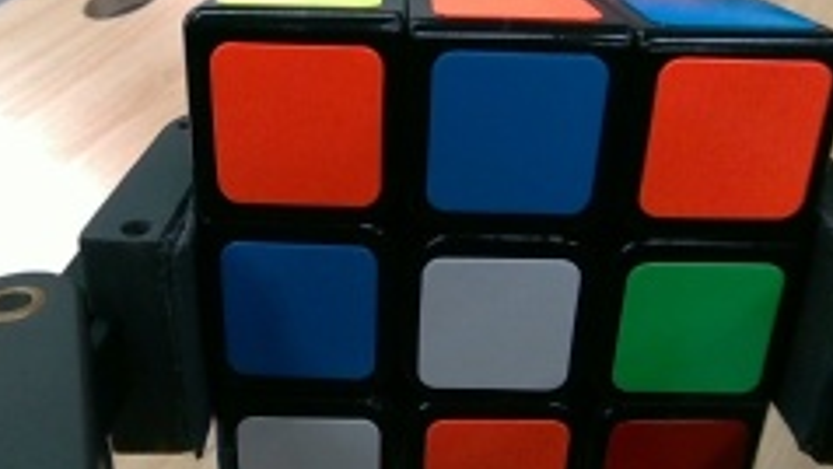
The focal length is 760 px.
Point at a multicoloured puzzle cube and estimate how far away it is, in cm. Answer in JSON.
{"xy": [512, 148], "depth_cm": 7.3}
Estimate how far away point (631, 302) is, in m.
0.08
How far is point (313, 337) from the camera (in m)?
0.08
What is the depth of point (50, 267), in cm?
29.0
